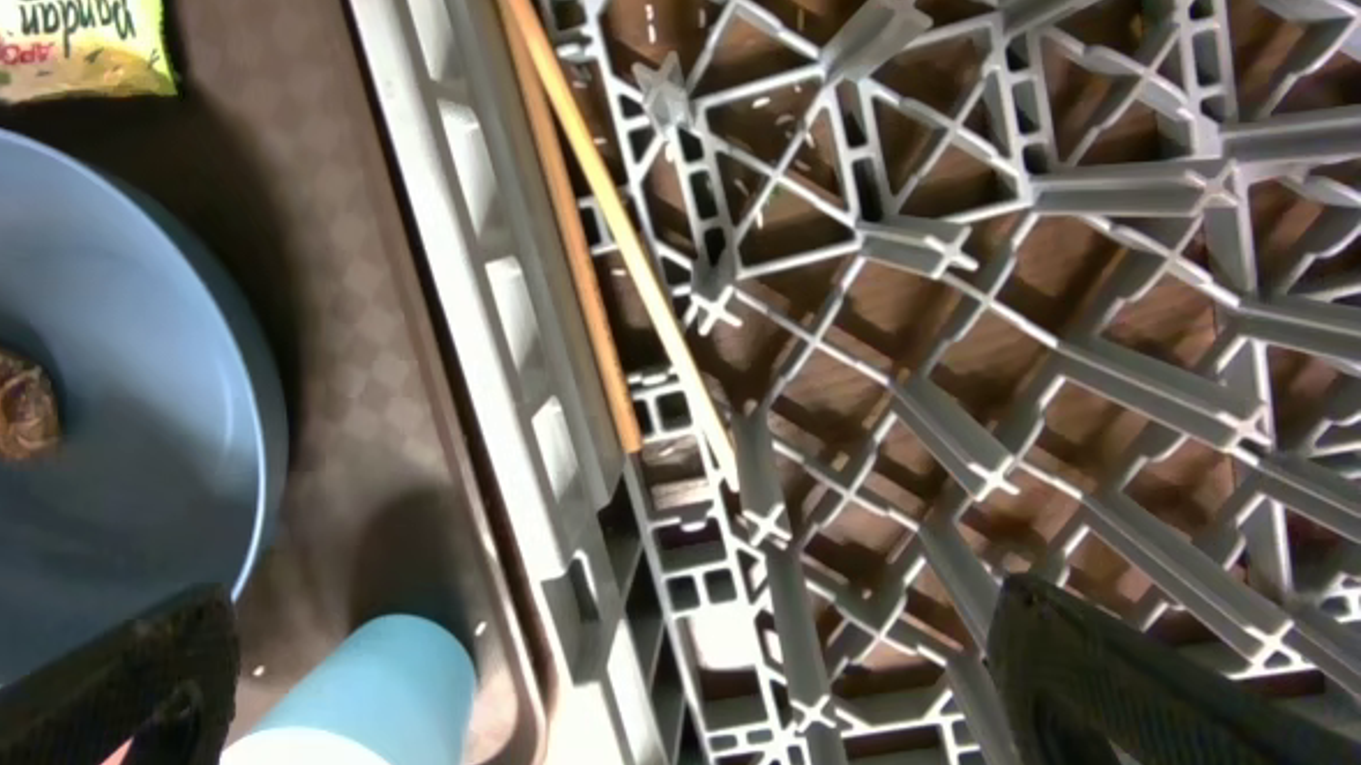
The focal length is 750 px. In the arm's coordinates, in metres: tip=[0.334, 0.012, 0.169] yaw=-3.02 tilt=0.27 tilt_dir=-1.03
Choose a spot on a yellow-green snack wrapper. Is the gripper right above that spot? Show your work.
Yellow-green snack wrapper: at (12, 26)
Where the gripper would land: (670, 384)
Error right in the image: about -0.234 m
Error up in the image: about 0.120 m
Image right, in the arm's axes = (cos(yaw), sin(yaw)) = (cos(-3.02), sin(-3.02)) = (-0.993, -0.121)
Image up, in the arm's axes = (-sin(yaw), cos(yaw)) = (0.121, -0.993)
Move = error right * image right + error up * image up = -0.234 * (-0.993, -0.121) + 0.120 * (0.121, -0.993) = (0.247, -0.091) m
Target = tip + move = (0.334, 0.012) + (0.247, -0.091) = (0.581, -0.079) m
Length of the move = sqrt(0.247^2 + (-0.091)^2) = 0.263 m
Lined up (within 0.02 m)? 0.263 >= 0.02, so no
